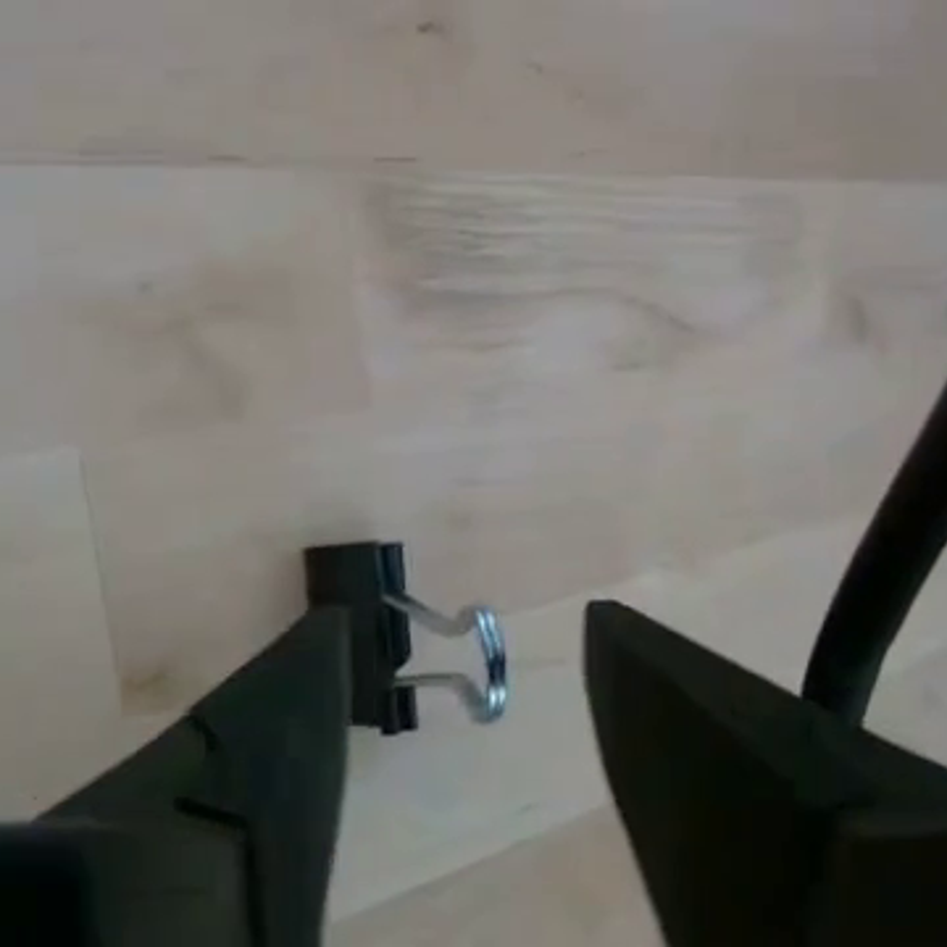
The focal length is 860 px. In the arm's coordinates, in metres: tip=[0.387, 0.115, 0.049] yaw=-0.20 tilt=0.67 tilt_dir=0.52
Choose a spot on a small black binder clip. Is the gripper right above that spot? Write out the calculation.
Small black binder clip: at (359, 582)
Where the gripper would land: (293, 605)
Gap right in the image ≈ 0.008 m
Gap up in the image ≈ 0.004 m
Image right, in the arm's axes = (cos(yaw), sin(yaw)) = (cos(-0.20), sin(-0.20)) = (0.980, -0.199)
Image up, in the arm's axes = (-sin(yaw), cos(yaw)) = (0.199, 0.980)
Move = gap right × image right + gap up × image up = 0.008 × (0.980, -0.199) + 0.004 × (0.199, 0.980) = (0.009, 0.002) m
Goal = tip + move = (0.387, 0.115) + (0.009, 0.002) = (0.396, 0.117) m
Length of the move = √(0.009² + 0.002²) = 0.009 m
Lined up (within 0.02 m)? 0.009 < 0.02, so yes
